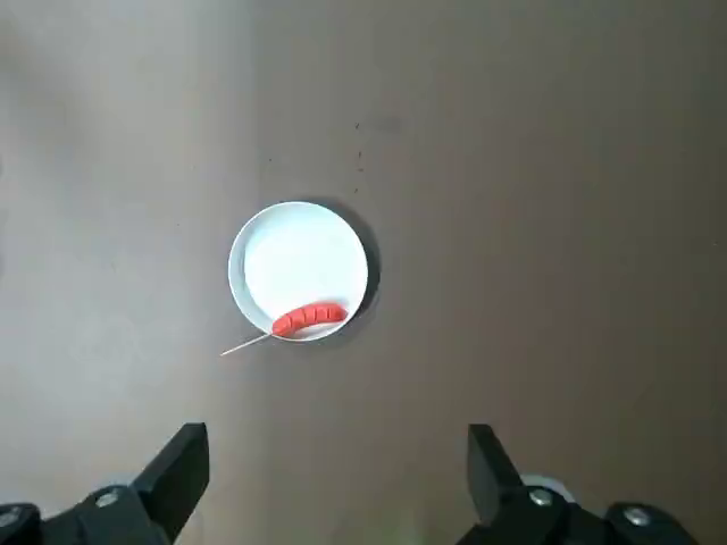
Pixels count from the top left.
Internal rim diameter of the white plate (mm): 174
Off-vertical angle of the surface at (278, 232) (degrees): 85
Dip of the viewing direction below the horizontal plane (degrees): 83
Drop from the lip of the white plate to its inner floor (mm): 13
